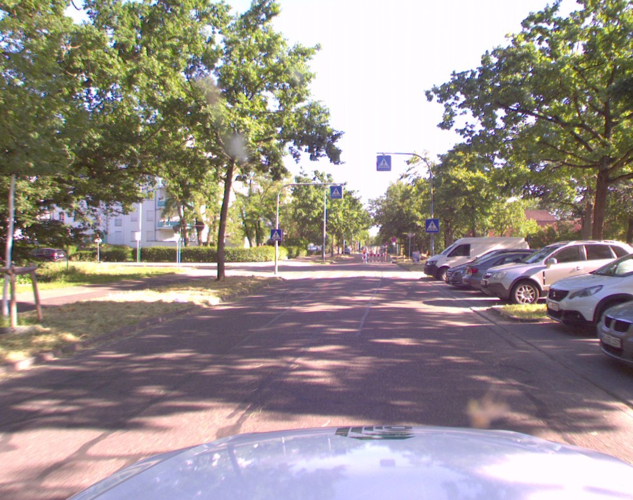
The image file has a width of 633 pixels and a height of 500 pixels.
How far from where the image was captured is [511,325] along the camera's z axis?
8909 mm

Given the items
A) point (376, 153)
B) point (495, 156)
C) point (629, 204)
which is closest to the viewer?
point (495, 156)

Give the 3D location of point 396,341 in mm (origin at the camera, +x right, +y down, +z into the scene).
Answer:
(1317, 1448, 7430)

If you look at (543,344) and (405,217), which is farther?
(405,217)

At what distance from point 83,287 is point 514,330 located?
1509 cm

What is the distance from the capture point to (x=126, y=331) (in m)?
9.68

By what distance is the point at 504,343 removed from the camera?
23.6 ft

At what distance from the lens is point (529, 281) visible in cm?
1201

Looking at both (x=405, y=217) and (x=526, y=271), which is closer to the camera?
(x=526, y=271)

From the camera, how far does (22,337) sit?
7801mm

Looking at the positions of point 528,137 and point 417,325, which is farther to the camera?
point 528,137

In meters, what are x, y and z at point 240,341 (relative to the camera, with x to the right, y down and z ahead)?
(-1.20, 1.49, 7.99)

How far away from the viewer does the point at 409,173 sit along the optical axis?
35.5 meters

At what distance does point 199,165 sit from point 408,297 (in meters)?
14.5

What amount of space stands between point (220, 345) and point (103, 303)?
645cm

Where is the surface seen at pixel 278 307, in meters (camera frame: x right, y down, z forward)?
(-0.93, 1.51, 12.73)

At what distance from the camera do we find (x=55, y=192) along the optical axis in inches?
702

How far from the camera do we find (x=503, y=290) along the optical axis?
12191mm

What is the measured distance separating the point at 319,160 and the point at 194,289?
708cm

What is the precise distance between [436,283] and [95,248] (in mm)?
51565

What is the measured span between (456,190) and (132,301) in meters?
27.2

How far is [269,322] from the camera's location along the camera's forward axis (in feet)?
32.8

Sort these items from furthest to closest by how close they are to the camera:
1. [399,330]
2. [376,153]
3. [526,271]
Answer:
[376,153] > [526,271] > [399,330]
